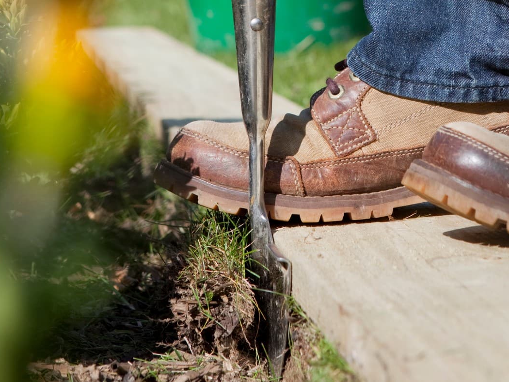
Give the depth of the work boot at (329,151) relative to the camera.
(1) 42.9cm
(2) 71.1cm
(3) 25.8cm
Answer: (2) 71.1cm
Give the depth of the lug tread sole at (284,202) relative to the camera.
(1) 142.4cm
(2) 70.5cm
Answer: (2) 70.5cm
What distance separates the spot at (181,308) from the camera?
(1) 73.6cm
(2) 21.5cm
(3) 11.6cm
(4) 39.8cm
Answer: (1) 73.6cm
